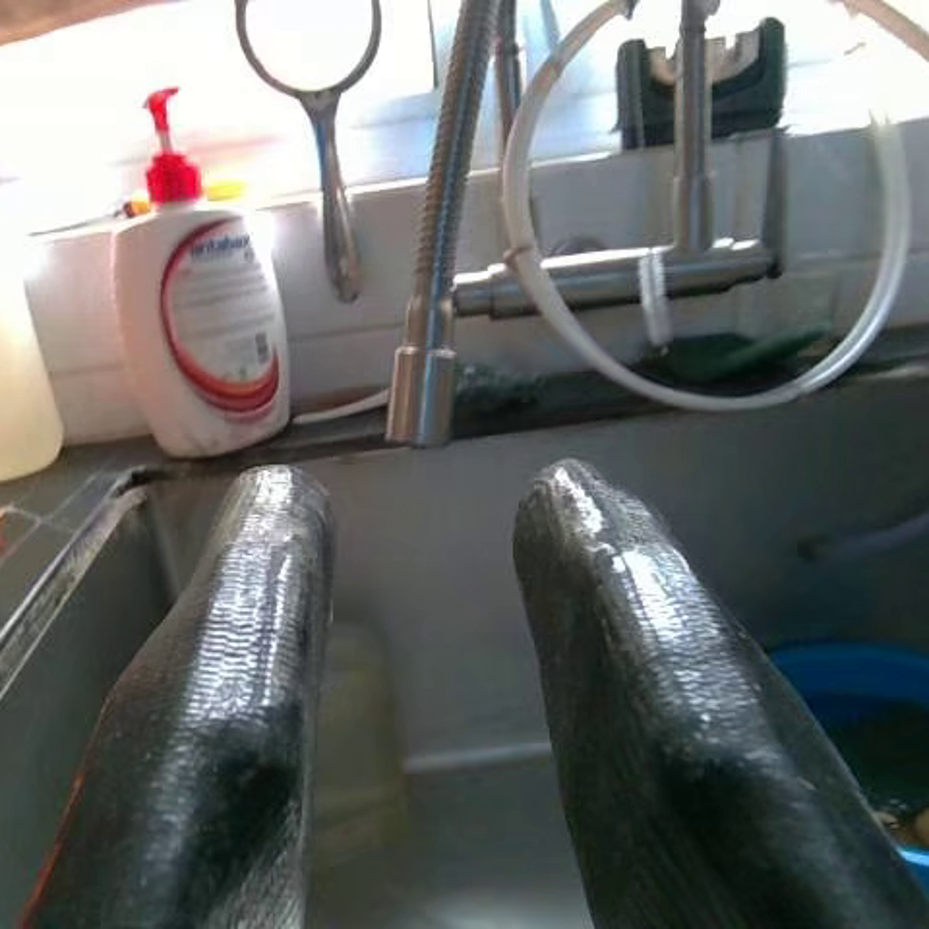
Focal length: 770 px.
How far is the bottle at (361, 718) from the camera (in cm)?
45.5
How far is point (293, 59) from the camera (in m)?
0.438
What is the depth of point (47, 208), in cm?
52.6
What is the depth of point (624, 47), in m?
0.433
